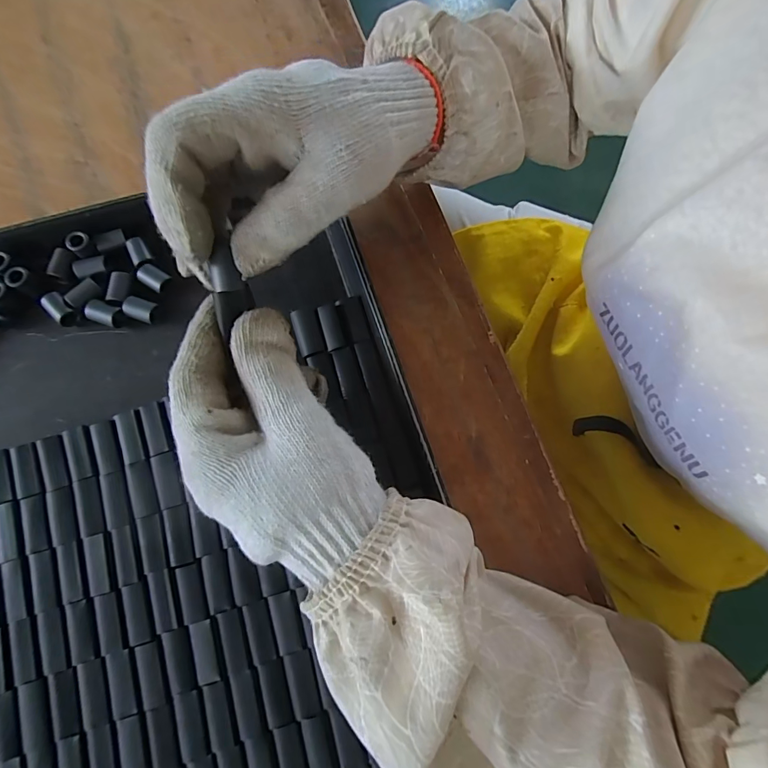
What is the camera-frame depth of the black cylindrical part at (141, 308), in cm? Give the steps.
Edges: (122, 303), (153, 314)
True size parallel to the image plane ~ 2.2 cm
Size in pixels = sqrt((153 - 122)**2 + (314 - 303)**2) = 33 px
Focal length ~ 420 px
Depth = focal length * true size / size in pixels = 420 * 2.2 / 33 = 28.0 cm
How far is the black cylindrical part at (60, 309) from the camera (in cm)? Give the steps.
Edges: (45, 294), (72, 324)
True size parallel to the image plane ~ 2.7 cm
Size in pixels = sqrt((72 - 45)**2 + (324 - 294)**2) = 40 px
Depth = focal length * true size / size in pixels = 420 * 2.7 / 40 = 28.4 cm
